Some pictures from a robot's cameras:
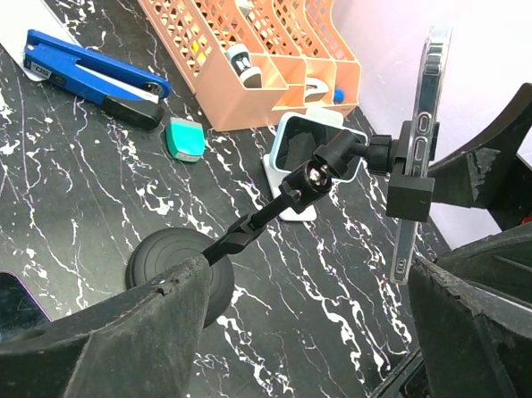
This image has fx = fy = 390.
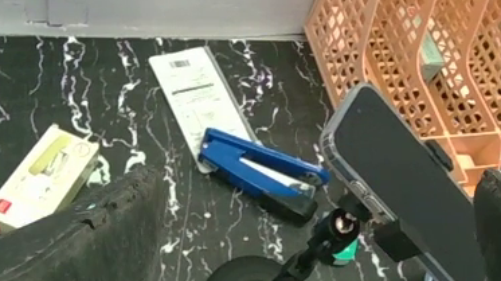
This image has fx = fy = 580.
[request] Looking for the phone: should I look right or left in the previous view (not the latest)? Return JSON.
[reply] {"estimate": "right"}
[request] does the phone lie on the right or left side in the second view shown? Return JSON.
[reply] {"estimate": "right"}
